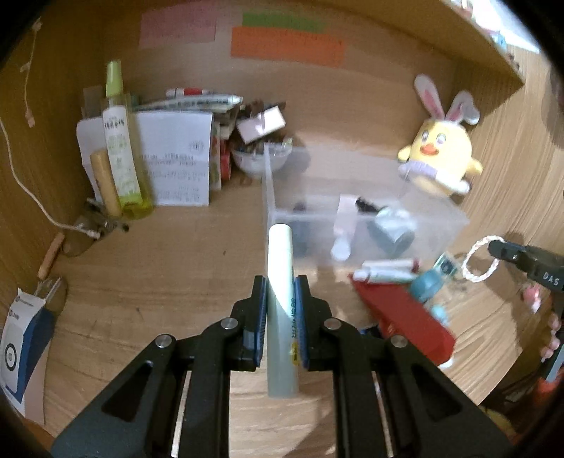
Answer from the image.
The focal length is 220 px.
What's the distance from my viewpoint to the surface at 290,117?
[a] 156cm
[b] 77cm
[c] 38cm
[c]
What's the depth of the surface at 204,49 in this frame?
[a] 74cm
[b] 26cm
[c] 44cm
[b]
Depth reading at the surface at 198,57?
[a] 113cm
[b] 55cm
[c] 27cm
[c]
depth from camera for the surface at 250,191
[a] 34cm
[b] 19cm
[a]
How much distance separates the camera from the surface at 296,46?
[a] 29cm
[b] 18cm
[a]
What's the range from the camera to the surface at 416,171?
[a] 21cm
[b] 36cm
[b]
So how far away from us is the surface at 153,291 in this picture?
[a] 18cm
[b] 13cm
[a]
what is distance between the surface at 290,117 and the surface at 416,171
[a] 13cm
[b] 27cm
[b]
